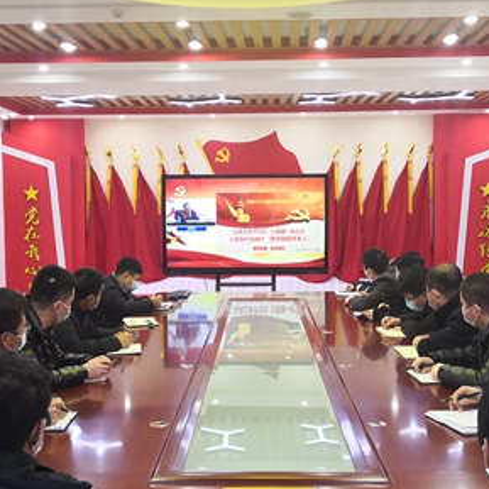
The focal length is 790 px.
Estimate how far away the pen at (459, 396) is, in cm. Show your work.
Edges: (442, 399), (479, 400)
True size across the view ~ 14.6 cm
Size in the image = sqrt((479 - 442)**2 + (400 - 399)**2) = 37 px
Depth = focal length * true size / size in the image = 790 * 14.6 / 37 = 311.7 cm
